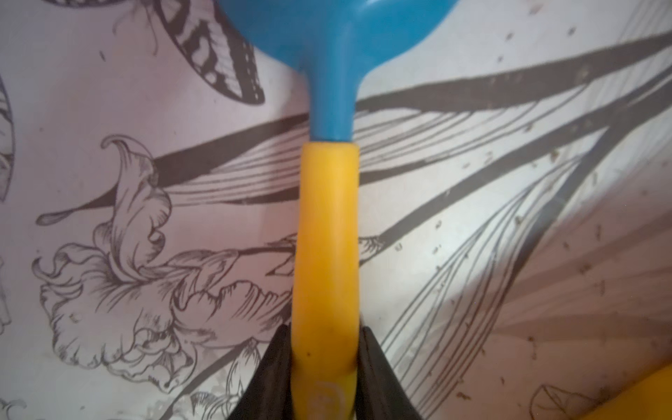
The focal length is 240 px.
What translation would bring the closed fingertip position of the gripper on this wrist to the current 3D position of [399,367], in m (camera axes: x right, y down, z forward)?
(0.031, 0.013, 0.003)

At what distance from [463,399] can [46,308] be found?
7.41 inches

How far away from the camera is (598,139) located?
77 millimetres

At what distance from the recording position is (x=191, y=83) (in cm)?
8.3

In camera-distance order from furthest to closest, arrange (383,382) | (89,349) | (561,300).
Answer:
(89,349) → (561,300) → (383,382)

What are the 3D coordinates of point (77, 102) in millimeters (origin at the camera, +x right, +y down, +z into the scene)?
(-92, -36, 87)

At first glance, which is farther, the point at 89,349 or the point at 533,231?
the point at 89,349

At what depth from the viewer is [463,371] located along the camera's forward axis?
0.097 metres

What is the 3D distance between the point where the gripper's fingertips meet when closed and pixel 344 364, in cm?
2.7

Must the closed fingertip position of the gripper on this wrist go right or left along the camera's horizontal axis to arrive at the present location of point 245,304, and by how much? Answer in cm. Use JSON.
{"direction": "left", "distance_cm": 3.3}

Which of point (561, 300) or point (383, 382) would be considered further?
point (561, 300)

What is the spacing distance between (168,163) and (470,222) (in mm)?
113

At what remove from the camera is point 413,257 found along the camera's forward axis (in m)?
0.089

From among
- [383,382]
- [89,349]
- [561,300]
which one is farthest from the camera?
[89,349]

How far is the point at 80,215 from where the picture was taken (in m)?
0.096

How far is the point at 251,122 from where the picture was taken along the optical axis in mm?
84

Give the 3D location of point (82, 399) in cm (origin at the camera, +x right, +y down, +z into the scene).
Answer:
(-11.9, 8.9, 11.5)

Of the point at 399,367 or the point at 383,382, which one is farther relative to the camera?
the point at 399,367

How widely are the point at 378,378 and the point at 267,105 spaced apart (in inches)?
3.46

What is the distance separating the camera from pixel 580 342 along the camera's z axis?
0.297 feet

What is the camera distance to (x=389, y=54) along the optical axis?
73 mm

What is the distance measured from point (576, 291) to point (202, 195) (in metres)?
0.144

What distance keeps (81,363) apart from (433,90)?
187mm

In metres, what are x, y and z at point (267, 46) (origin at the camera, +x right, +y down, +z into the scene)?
(-0.018, -0.048, 0.076)

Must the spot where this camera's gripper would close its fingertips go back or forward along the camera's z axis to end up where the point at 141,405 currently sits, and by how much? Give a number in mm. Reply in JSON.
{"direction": "forward", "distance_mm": 18}

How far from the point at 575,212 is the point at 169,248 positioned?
152mm

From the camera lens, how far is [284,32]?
7.1 cm
